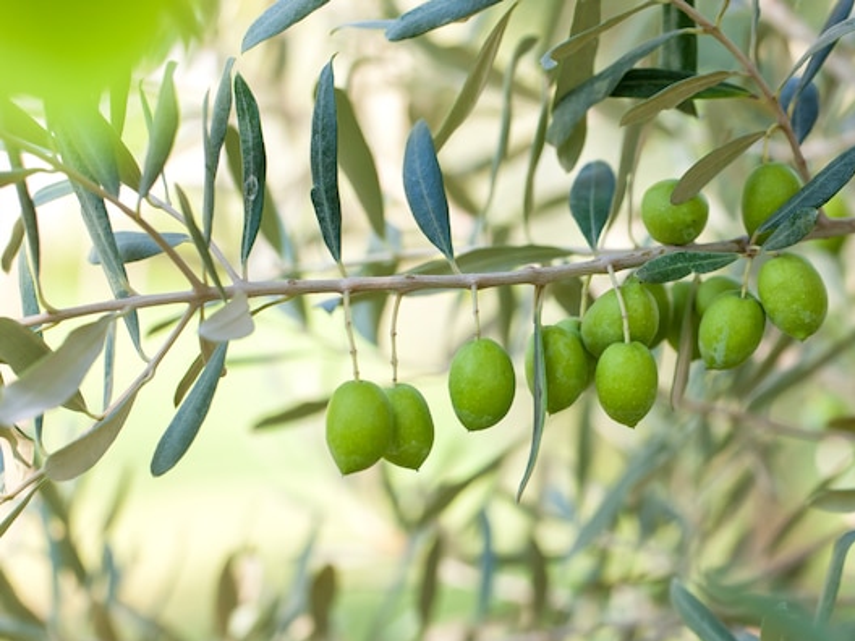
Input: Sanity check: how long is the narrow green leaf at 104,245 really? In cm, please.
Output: 5.4 centimeters end to end.
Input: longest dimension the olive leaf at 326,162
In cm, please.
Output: I'd guess 4.9 centimeters.
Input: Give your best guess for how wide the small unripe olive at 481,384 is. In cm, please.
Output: That'd be about 1.6 centimeters.
